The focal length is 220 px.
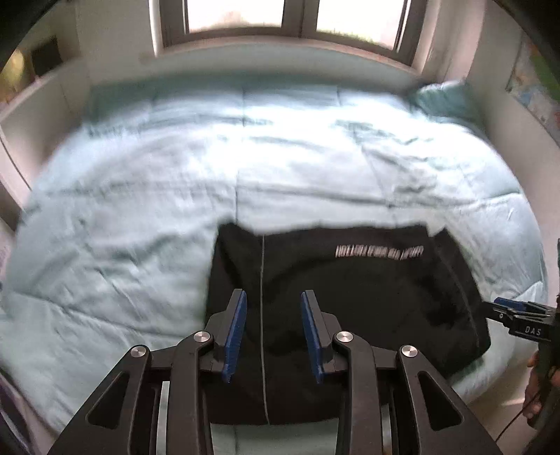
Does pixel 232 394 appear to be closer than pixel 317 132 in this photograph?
Yes

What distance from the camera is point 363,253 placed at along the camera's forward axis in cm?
31.6

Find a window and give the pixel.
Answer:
[280, 21]

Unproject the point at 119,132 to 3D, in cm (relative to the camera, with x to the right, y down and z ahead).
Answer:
(-57.6, -38.1, 56.8)

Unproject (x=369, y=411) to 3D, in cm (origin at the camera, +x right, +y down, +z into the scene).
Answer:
(2.5, 4.8, 4.1)

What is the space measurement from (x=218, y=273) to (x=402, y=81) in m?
1.102

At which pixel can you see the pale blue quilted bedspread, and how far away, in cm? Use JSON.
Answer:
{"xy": [139, 217], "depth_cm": 40.2}

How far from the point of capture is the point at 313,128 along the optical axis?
0.613m

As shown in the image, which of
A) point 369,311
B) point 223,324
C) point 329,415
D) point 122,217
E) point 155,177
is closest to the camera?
point 223,324

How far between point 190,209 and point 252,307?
0.828ft

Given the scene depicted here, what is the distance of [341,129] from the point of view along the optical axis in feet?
2.065

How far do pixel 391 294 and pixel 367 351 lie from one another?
28.1 cm

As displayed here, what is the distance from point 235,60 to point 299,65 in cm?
26.6

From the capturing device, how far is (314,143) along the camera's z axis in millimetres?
573

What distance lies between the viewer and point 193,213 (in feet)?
1.379

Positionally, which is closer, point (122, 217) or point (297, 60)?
point (122, 217)

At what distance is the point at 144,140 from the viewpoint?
539mm

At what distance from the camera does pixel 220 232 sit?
34.0 centimetres

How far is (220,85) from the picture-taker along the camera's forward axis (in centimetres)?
67.7
